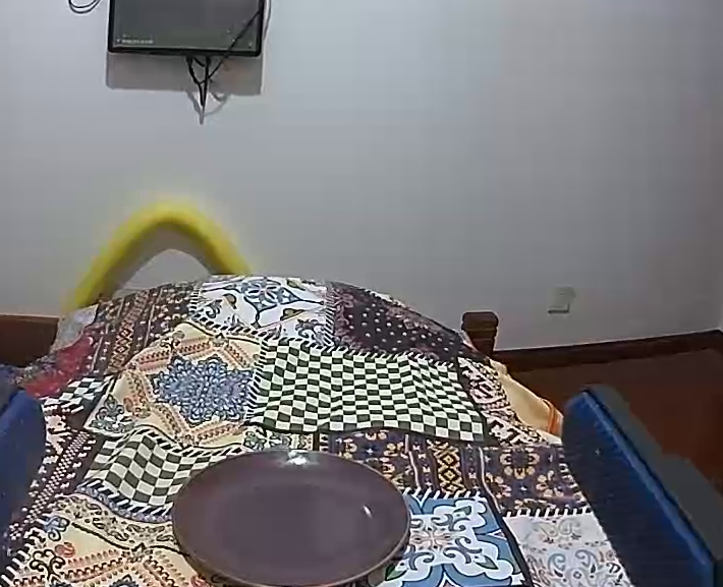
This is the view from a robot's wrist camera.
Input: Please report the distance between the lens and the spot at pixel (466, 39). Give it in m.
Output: It's 1.634 metres away.
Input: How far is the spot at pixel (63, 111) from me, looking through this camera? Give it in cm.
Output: Depth: 146.3 centimetres.
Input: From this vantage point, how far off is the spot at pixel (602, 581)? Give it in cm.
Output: That's 46.5 centimetres.
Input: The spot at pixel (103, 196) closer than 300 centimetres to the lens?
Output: yes
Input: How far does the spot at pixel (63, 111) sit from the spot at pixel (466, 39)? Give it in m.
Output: Around 1.126 metres.
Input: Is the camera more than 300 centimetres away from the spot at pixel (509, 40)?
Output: no
